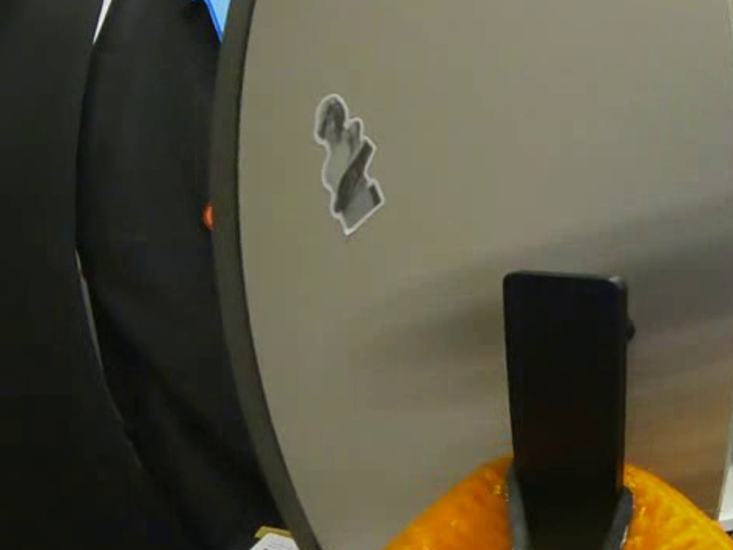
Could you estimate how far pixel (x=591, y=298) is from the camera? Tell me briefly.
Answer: About 108mm.
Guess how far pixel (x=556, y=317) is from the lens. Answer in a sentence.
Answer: I'd say 114mm.
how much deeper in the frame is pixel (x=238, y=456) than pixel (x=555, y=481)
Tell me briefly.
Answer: Approximately 725mm.
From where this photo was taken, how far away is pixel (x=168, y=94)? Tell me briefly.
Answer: Roughly 769mm.
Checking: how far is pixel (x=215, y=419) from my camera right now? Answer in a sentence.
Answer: It's about 829mm away.
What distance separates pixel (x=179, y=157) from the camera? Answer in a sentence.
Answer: I'd estimate 777mm.
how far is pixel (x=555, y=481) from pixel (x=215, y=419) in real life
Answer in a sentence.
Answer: It's about 813mm.
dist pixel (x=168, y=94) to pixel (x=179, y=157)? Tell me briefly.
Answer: Approximately 127mm.
